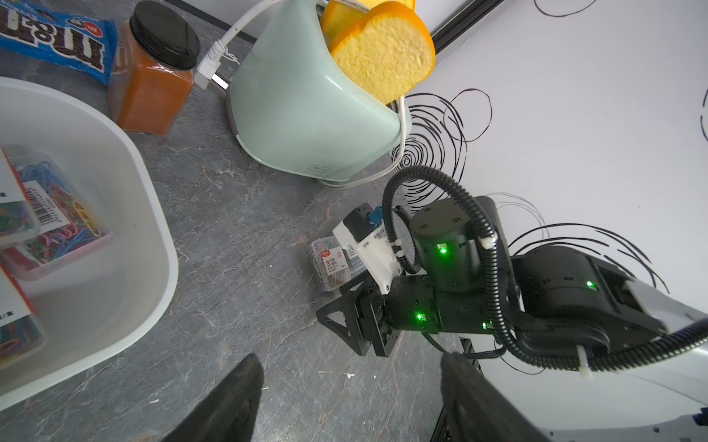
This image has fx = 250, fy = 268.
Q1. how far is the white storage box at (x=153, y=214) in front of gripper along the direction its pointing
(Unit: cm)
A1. 9.8

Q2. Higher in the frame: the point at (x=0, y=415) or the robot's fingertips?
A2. the robot's fingertips

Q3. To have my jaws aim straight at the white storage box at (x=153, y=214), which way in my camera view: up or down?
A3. up

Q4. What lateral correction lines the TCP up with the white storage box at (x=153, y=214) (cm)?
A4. left by 14.1

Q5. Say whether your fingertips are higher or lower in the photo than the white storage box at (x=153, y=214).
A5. lower

